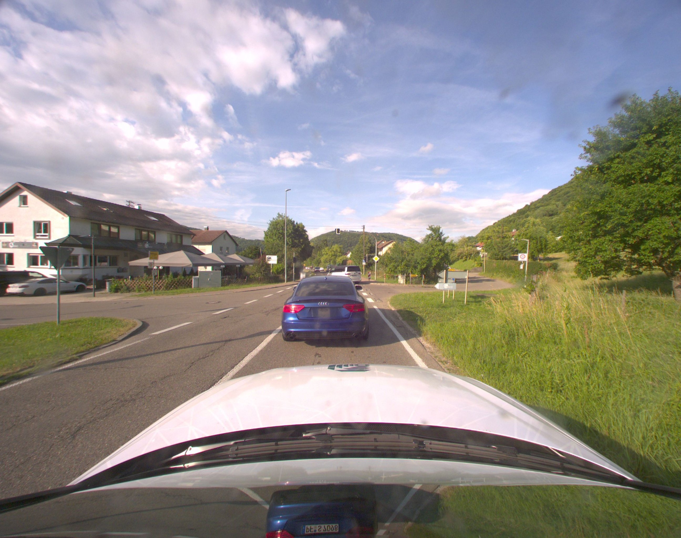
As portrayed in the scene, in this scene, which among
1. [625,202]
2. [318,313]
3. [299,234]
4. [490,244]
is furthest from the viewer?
[299,234]

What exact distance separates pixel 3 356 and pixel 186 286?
60.3 feet

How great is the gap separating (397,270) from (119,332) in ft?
77.2

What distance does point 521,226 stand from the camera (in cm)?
6002

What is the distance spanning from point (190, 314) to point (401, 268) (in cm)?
2141

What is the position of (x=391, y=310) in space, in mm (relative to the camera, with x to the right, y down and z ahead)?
(1680, 1552, 9302)

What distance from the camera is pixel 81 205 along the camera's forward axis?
2775 cm

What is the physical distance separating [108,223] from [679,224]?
4199 centimetres

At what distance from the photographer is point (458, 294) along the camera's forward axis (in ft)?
52.1

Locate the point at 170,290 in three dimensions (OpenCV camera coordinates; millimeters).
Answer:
(-15287, 1943, 22232)

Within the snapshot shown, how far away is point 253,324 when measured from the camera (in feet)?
24.1

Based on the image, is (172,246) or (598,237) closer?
(598,237)

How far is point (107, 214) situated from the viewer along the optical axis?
29.2 metres

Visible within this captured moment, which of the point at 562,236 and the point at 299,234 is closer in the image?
the point at 562,236

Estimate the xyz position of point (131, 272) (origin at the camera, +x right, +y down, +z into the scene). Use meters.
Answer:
(-25.46, 0.58, 30.37)

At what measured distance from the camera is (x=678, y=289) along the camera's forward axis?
36.9 ft

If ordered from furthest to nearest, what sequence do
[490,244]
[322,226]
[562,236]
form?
[490,244] > [322,226] > [562,236]

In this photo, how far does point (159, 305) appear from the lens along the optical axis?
13306 millimetres

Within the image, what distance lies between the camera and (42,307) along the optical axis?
1484cm

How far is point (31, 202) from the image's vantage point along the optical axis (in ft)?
81.8

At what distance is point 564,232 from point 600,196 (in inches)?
70.0

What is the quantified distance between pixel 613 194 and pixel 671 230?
77.4 inches

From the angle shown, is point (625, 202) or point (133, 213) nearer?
point (625, 202)
